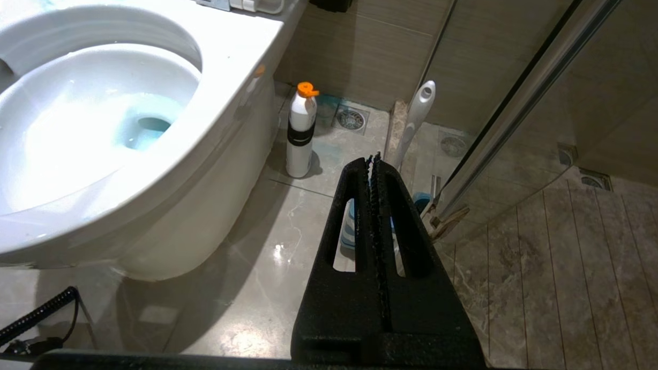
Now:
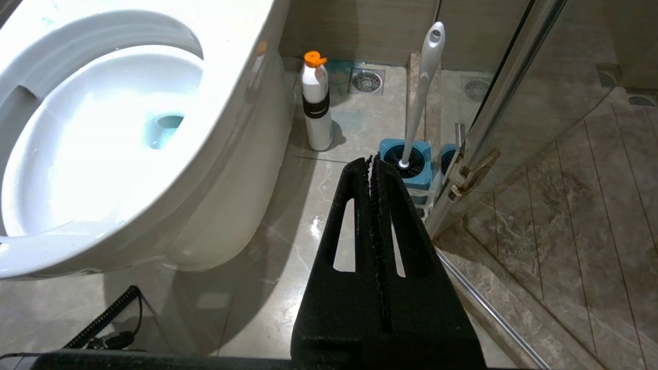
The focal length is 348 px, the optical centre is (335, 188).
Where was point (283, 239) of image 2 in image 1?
[244, 260]
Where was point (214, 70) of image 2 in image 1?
[211, 82]
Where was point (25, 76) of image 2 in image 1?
[7, 50]
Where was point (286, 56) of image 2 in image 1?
[278, 81]
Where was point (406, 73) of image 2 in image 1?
[389, 118]
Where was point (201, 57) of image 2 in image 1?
[199, 67]
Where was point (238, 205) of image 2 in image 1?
[205, 219]
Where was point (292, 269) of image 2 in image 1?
[248, 293]
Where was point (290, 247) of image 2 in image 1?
[250, 270]
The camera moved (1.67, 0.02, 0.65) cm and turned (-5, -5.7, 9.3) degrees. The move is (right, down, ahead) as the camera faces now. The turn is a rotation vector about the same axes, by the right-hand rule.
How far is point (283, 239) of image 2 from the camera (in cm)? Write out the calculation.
In image 1: (244, 260)
Lens distortion: small
Corrected for the turn = (244, 260) rotated by (5, 5.7, -9.3) degrees = (291, 238)
Shift in x = 291 - 283 = 8 px, too small to triangulate
Estimated depth: about 77.2 cm
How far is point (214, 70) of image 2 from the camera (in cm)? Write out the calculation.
In image 1: (211, 82)
Lens distortion: small
Corrected for the turn = (211, 82) rotated by (5, 5.7, -9.3) degrees = (228, 71)
Shift in x = 228 - 214 = 14 px
Pixels from centre = 228 - 335 = -107 px
Depth = (focal length * move right - pixels from centre * move ahead) / shift = (348 * 1.67 - (-107) * 0.65) / 14 = (581.16 - (-69.55)) / 14 = 650.71 / 14 = 46.5 cm
